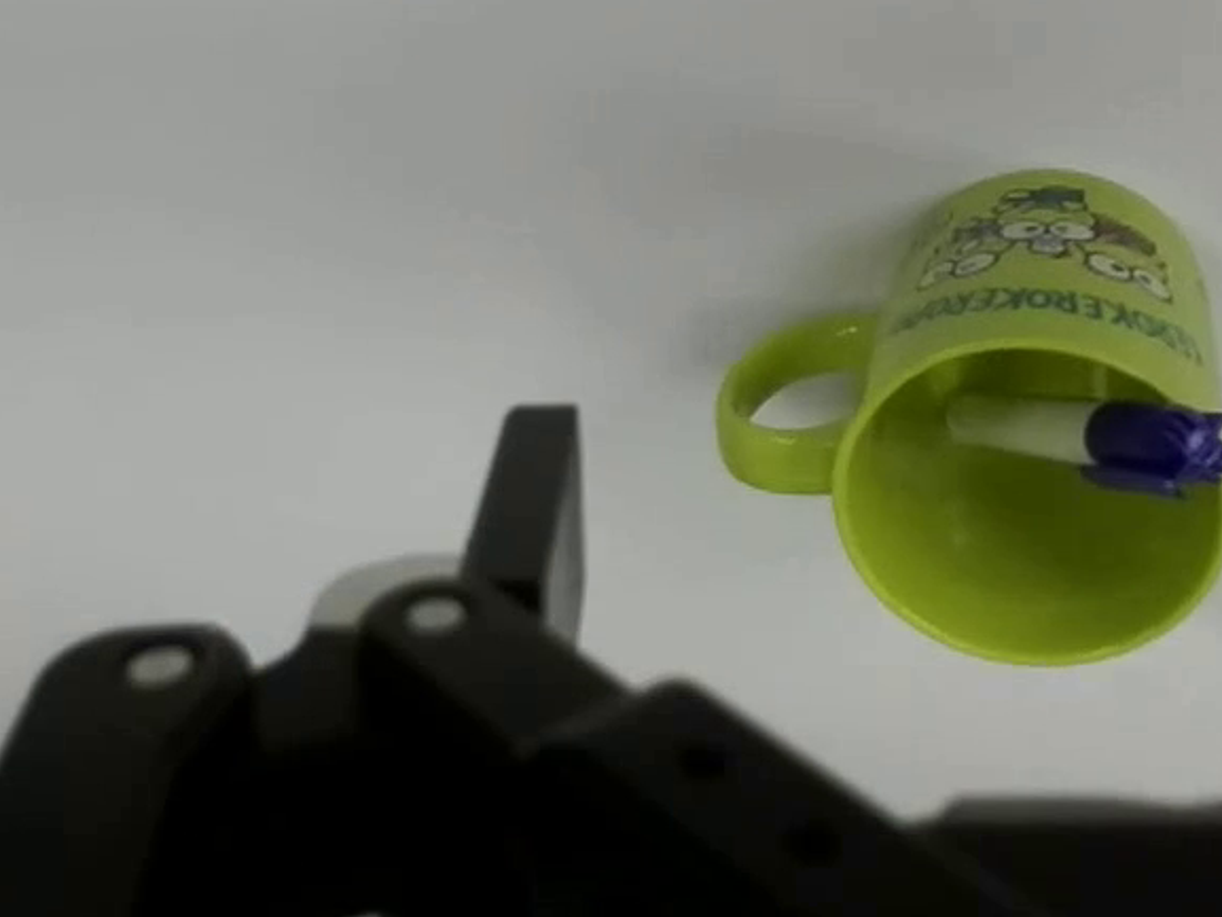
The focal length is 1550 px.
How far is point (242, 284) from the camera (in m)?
0.48
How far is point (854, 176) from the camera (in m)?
0.42
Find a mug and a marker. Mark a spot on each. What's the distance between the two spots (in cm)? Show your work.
Mug: at (1049, 312), depth ≈ 33.3 cm
Marker: at (1153, 447), depth ≈ 31.3 cm
Gap across the image ≈ 3.2 cm
Depth gap = 33.3 − 31.3 = 2.0 cm
Distance = √(gap across the image² + depth gap²) = √(3.2² + 2.0²) = 3.8 cm
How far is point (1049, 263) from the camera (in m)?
0.35
